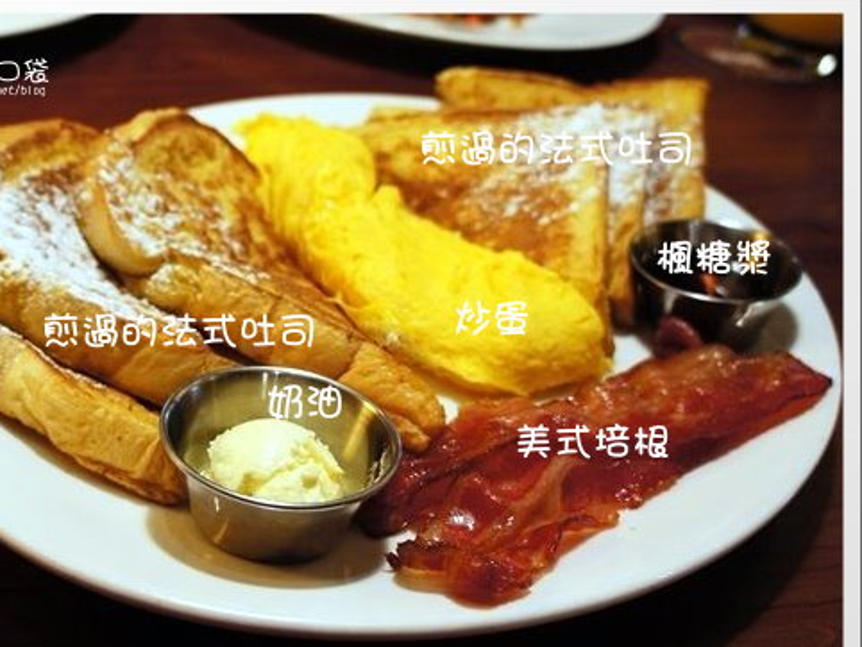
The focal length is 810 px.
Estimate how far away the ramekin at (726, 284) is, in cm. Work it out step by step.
Opposite edges: (631, 275), (802, 275)
True size ≈ 6.8 cm
Size in the image = 802 - 631 = 171 px
Distance from the camera = focal length · true size / size in the image = 810 · 6.8 / 171 = 32.2 cm
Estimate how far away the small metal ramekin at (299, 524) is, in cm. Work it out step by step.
Opposite edges: (164, 448), (402, 448)
True size ≈ 6.6 cm
Size in the image = 402 - 164 = 238 px
Distance from the camera = focal length · true size / size in the image = 810 · 6.6 / 238 = 22.5 cm
